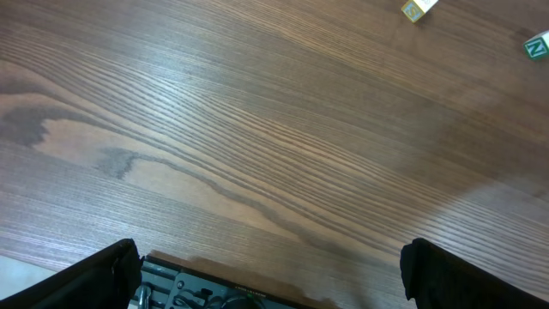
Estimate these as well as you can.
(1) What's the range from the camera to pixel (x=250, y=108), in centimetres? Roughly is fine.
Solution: About 40 centimetres.
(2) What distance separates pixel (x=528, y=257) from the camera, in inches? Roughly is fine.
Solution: Roughly 17 inches.
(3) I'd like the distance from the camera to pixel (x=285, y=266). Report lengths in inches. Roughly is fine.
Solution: Roughly 16 inches.
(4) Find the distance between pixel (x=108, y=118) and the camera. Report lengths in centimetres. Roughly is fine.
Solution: It's about 39 centimetres away.
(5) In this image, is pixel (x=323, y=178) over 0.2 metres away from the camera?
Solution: yes
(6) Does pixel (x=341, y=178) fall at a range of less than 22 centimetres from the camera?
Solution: no
